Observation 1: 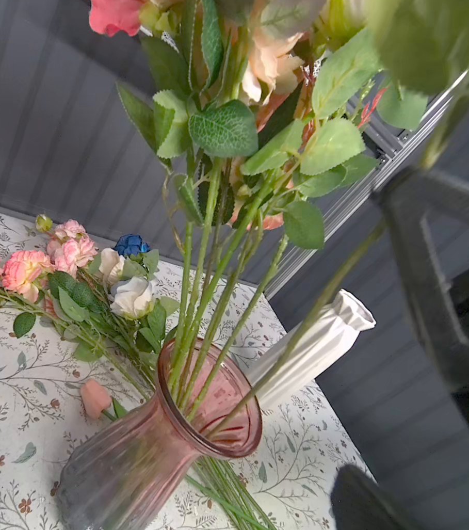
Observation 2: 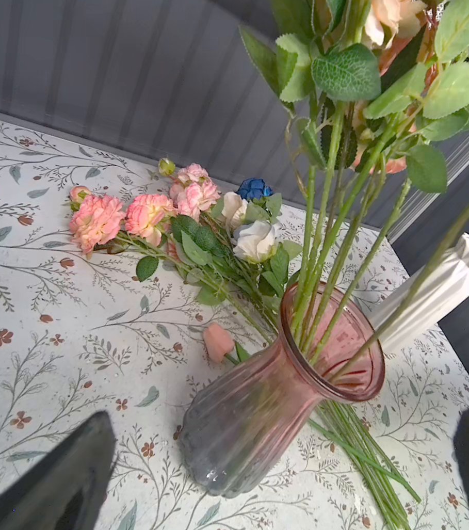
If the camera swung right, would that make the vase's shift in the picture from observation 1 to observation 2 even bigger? No.
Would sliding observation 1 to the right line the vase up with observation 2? Yes.
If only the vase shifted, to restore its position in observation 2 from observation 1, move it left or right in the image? Right.
